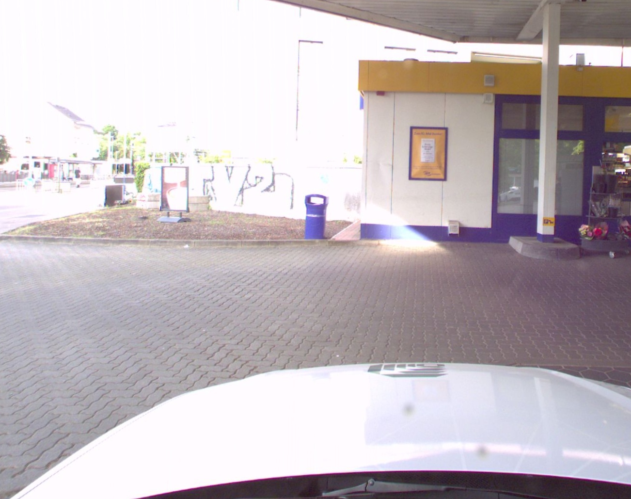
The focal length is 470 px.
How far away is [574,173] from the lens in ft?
27.7

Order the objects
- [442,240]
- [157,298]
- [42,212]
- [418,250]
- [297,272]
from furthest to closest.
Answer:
[42,212]
[442,240]
[418,250]
[297,272]
[157,298]

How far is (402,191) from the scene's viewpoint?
9.15 m

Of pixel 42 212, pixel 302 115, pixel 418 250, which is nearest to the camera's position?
pixel 418 250

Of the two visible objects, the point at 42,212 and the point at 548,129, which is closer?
the point at 548,129

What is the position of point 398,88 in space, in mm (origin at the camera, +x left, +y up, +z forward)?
(-1638, 3109, 8796)

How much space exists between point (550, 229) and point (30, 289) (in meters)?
8.02

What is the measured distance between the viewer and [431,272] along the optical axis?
6894 millimetres

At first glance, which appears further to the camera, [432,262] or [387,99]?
[387,99]

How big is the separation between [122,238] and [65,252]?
3.39 feet

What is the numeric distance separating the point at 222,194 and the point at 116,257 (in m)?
9.74

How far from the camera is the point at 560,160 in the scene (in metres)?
8.45

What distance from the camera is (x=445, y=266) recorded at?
714cm

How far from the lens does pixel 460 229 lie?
355 inches

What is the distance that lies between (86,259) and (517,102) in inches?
339

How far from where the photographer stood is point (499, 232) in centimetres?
888

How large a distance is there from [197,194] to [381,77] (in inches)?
515

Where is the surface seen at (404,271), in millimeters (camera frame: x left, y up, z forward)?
(-1370, -327, 7008)

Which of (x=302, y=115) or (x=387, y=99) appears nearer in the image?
(x=387, y=99)

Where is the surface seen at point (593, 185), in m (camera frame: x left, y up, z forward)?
(-4.95, 1.07, 7.56)

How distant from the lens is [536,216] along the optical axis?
28.2ft

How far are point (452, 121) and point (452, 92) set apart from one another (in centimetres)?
55

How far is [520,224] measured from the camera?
28.7 ft
